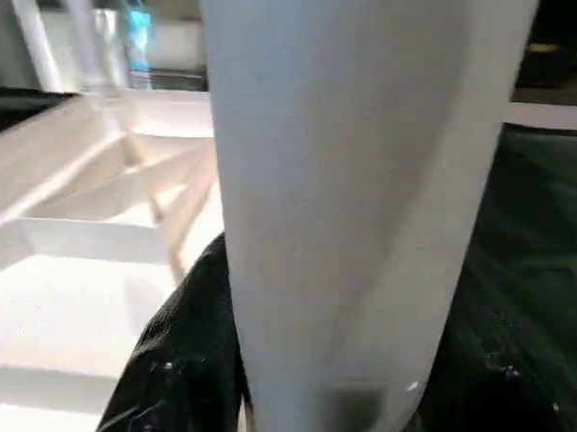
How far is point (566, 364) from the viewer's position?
0.22 meters

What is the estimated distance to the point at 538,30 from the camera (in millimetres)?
827

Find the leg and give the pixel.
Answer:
[361, 203]

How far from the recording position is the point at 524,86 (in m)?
0.90

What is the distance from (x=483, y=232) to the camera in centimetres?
33.2

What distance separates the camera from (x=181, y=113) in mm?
510

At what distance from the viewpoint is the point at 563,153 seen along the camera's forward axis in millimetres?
479
